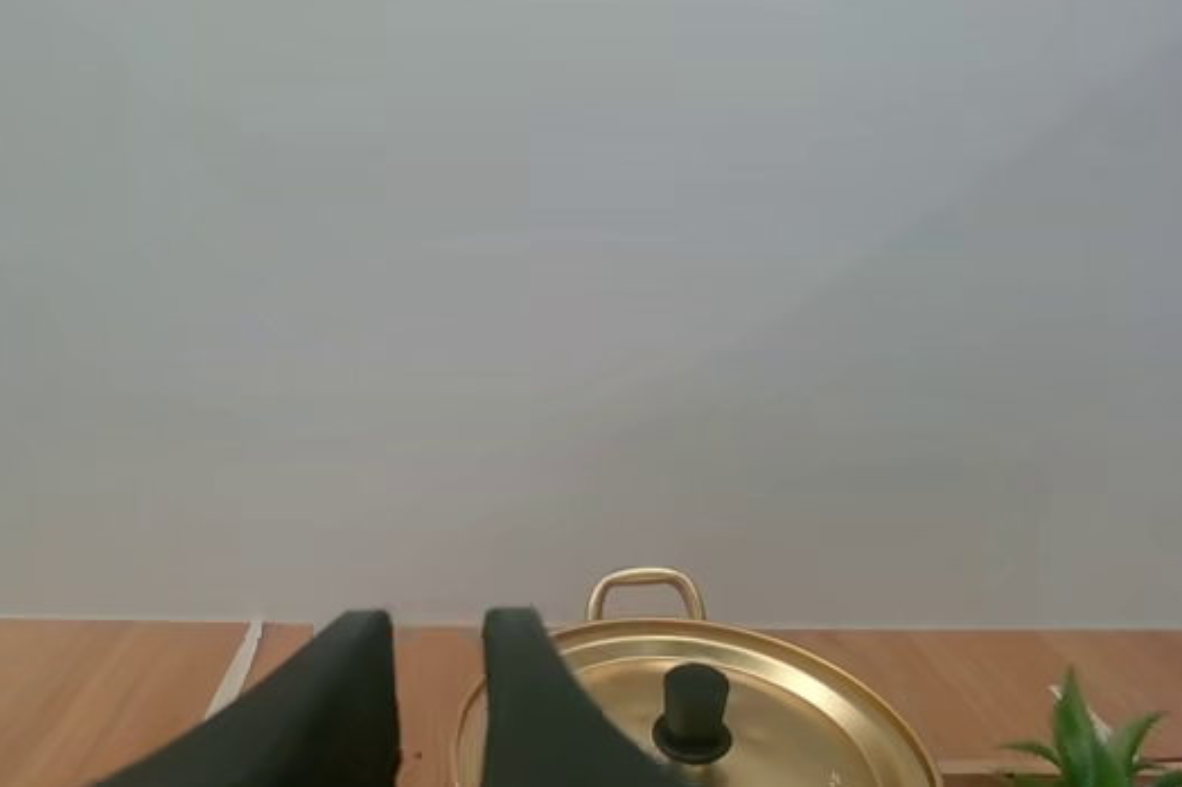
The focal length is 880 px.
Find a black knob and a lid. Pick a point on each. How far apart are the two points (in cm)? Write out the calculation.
Black knob: at (693, 734), depth: about 30.3 cm
Lid: at (824, 763), depth: about 30.9 cm
Offset in the image plane: about 4.9 cm
Depth offset = 30.9 - 30.3 = 0.6 cm
Straight-line distance = sqrt(offset in the image plane^2 + depth offset^2) = sqrt(4.9^2 + 0.6^2) = 4.9 cm
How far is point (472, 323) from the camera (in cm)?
46.1
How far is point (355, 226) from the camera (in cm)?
44.0
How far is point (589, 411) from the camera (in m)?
0.481
